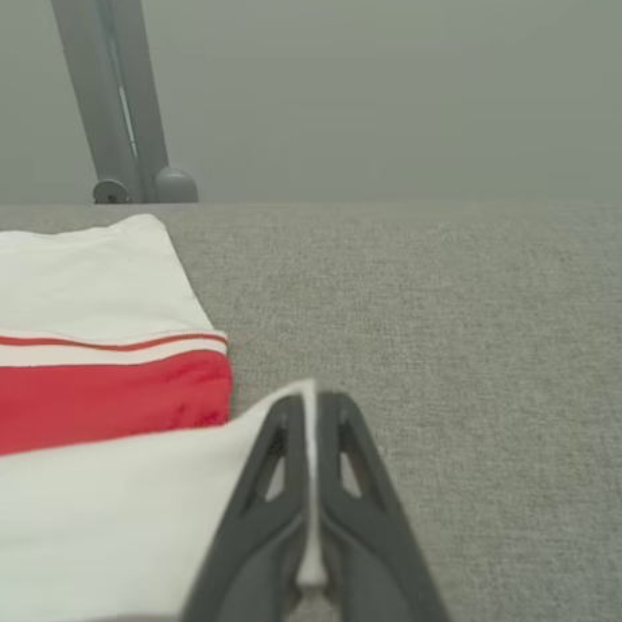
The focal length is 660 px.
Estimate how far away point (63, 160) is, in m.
0.61
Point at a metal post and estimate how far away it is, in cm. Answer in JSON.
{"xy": [101, 39], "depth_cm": 54.3}
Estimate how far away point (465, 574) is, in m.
0.17
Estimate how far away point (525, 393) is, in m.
0.22
